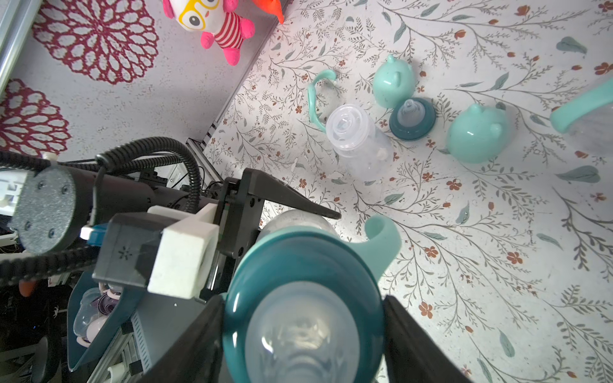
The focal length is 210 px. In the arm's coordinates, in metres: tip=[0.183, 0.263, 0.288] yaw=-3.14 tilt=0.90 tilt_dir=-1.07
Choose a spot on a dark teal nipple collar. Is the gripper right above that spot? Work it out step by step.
Dark teal nipple collar: at (298, 261)
Where the gripper would land: (305, 309)
Gap right in the picture ~ 0.008 m (measured parallel to the ground, though from here the point appears left of the landing spot)
Gap up in the picture ~ 0.020 m
Picture right, in the arm's axes = (cos(yaw), sin(yaw)) = (cos(-3.14), sin(-3.14)) = (-1.000, -0.002)
Picture up, in the arm's axes = (-sin(yaw), cos(yaw)) = (0.002, -1.000)
Move = gap right * picture right + gap up * picture up = 0.008 * (-1.000, -0.002) + 0.020 * (0.002, -1.000) = (-0.008, -0.020) m
Goal = tip + move = (0.183, 0.263) + (-0.008, -0.020) = (0.175, 0.243) m
Distance to move = sqrt((-0.008)**2 + (-0.020)**2) = 0.022 m
Lined up (within 0.02 m)? 0.022 >= 0.02, so no
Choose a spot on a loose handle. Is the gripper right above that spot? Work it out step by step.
Loose handle: at (312, 96)
Where the gripper would land: (305, 309)
Gap right in the picture ~ -0.106 m (measured parallel to the ground, though from here the point appears right of the landing spot)
Gap up in the picture ~ 0.286 m
Picture right, in the arm's axes = (cos(yaw), sin(yaw)) = (cos(-3.14), sin(-3.14)) = (-1.000, -0.002)
Picture up, in the arm's axes = (-sin(yaw), cos(yaw)) = (0.002, -1.000)
Move = gap right * picture right + gap up * picture up = -0.106 * (-1.000, -0.002) + 0.286 * (0.002, -1.000) = (0.107, -0.286) m
Goal = tip + move = (0.183, 0.263) + (0.107, -0.286) = (0.290, -0.023) m
Distance to move = sqrt(0.107**2 + (-0.286)**2) = 0.305 m
Lined up (within 0.02 m)? 0.305 >= 0.02, so no
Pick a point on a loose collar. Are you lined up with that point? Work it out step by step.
Loose collar: at (413, 120)
Where the gripper would land: (305, 309)
Gap right in the picture ~ 0.048 m
Gap up in the picture ~ 0.212 m
Picture right, in the arm's axes = (cos(yaw), sin(yaw)) = (cos(-3.14), sin(-3.14)) = (-1.000, -0.002)
Picture up, in the arm's axes = (-sin(yaw), cos(yaw)) = (0.002, -1.000)
Move = gap right * picture right + gap up * picture up = 0.048 * (-1.000, -0.002) + 0.212 * (0.002, -1.000) = (-0.048, -0.212) m
Goal = tip + move = (0.183, 0.263) + (-0.048, -0.212) = (0.135, 0.051) m
Distance to move = sqrt((-0.048)**2 + (-0.212)**2) = 0.217 m
Lined up (within 0.02 m)? 0.217 >= 0.02, so no
